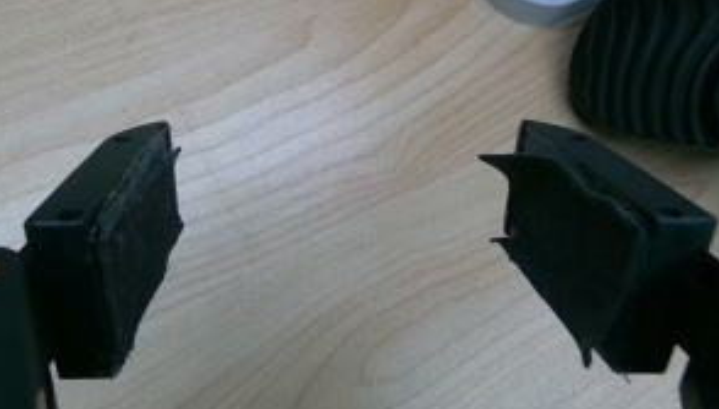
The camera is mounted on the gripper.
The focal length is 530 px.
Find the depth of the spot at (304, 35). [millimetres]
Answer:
Roughly 211 mm
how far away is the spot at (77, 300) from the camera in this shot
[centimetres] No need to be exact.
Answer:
Roughly 7 cm
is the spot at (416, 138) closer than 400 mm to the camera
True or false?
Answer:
True
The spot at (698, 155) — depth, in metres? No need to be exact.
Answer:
Roughly 0.22 m
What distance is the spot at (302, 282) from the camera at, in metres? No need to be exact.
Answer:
Roughly 0.17 m
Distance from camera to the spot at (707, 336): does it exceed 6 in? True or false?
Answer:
False
